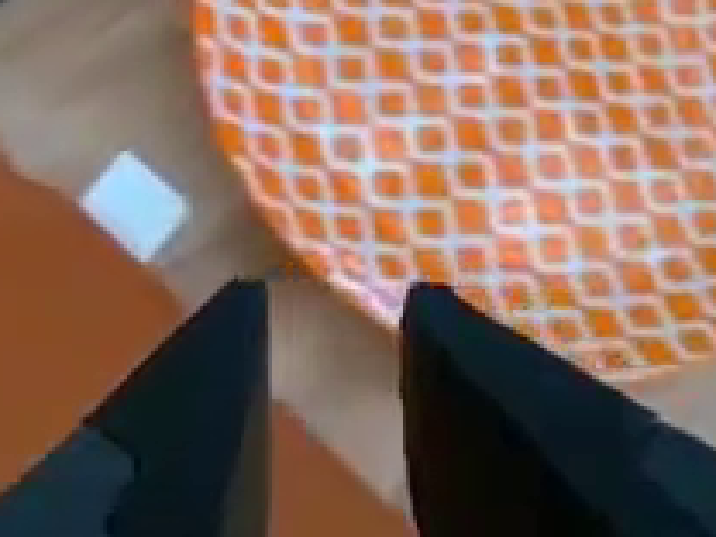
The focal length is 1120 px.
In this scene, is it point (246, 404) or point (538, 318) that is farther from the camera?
point (538, 318)

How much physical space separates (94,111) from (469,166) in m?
0.117

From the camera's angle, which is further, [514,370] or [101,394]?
[101,394]

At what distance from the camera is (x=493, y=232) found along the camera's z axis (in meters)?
0.348

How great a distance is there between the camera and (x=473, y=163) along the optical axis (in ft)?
1.162

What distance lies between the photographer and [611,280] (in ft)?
1.158

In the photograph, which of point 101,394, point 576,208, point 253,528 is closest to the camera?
point 253,528

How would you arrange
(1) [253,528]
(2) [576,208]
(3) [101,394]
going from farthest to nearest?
(2) [576,208], (3) [101,394], (1) [253,528]

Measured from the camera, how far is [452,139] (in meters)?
0.355

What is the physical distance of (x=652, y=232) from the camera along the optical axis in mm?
365

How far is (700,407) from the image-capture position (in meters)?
0.358

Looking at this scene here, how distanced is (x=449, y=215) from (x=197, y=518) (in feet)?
0.936

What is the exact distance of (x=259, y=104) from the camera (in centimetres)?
33.0

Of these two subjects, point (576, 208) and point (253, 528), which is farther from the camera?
point (576, 208)

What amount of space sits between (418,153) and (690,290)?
93mm

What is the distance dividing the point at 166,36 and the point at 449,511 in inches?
10.82

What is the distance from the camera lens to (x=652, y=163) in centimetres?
37.6

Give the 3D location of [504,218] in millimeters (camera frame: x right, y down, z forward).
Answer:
(44, -16, 350)

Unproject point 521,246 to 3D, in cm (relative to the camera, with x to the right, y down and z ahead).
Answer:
(4.9, -0.8, 34.9)

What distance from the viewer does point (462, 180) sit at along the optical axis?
13.82 inches

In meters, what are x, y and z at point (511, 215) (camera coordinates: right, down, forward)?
(0.047, -0.017, 0.352)

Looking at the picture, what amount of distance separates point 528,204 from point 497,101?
36mm
